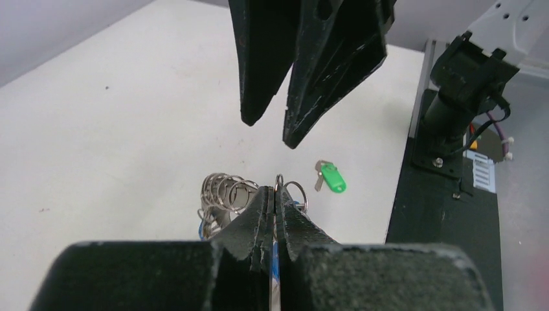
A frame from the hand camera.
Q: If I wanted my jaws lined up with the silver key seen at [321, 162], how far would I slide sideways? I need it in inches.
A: Maybe 2.6 in right.
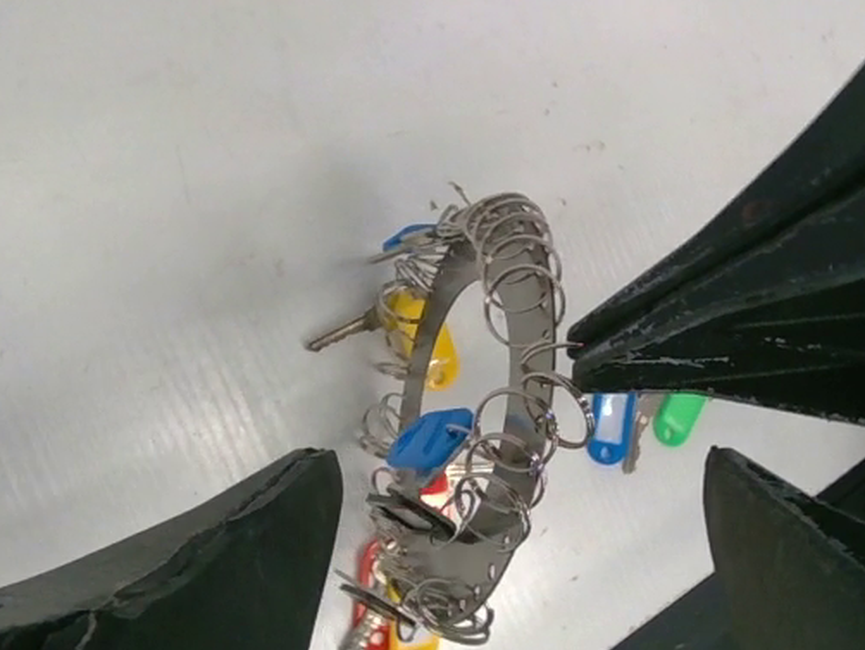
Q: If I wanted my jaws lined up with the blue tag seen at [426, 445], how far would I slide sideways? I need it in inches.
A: Maybe 1.2 in left.
